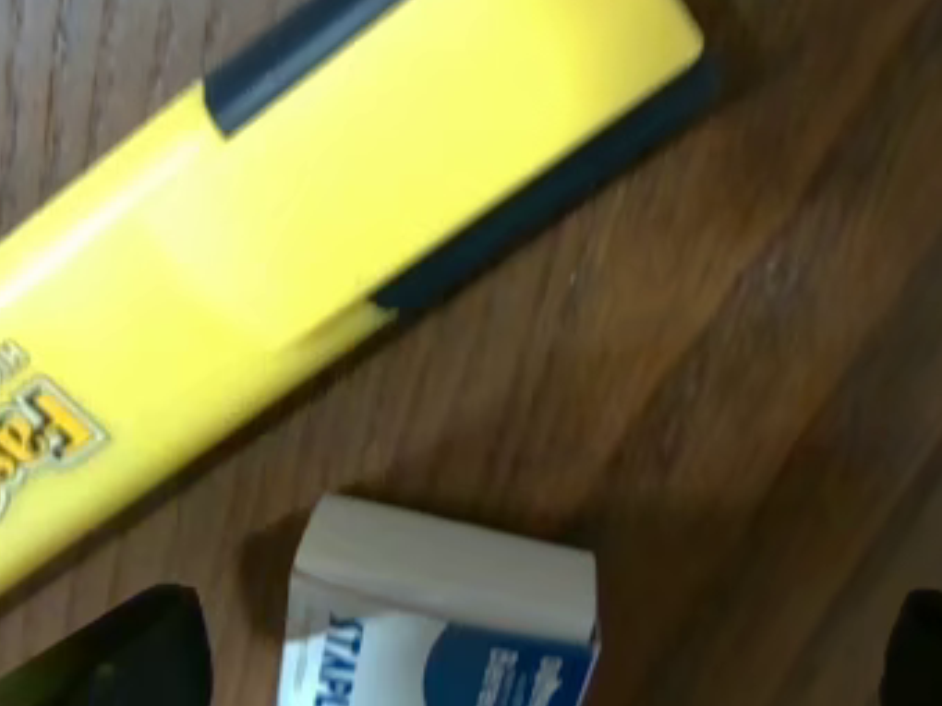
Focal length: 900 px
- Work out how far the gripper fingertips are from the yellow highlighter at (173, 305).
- Close to 2.0 inches.
